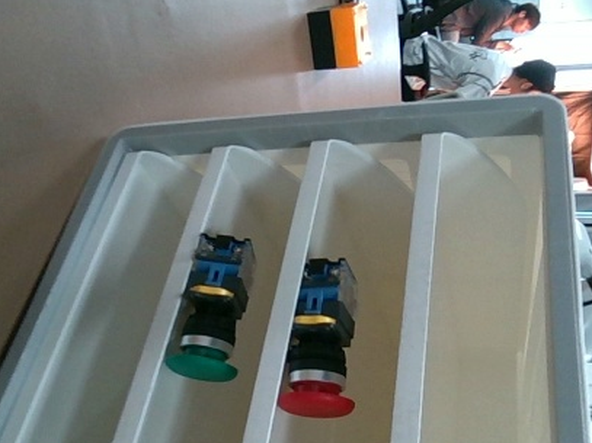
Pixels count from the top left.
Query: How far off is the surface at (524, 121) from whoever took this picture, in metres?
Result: The surface at (524, 121) sits about 0.31 metres away.
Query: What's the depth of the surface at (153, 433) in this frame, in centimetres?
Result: It's 28 centimetres away.
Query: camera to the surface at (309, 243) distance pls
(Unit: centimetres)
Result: It's 30 centimetres away.
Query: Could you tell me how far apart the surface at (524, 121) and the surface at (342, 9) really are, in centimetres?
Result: Approximately 50 centimetres.
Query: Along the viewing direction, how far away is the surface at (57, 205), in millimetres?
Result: Its depth is about 346 millimetres.
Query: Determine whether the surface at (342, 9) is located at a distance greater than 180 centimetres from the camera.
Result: No.
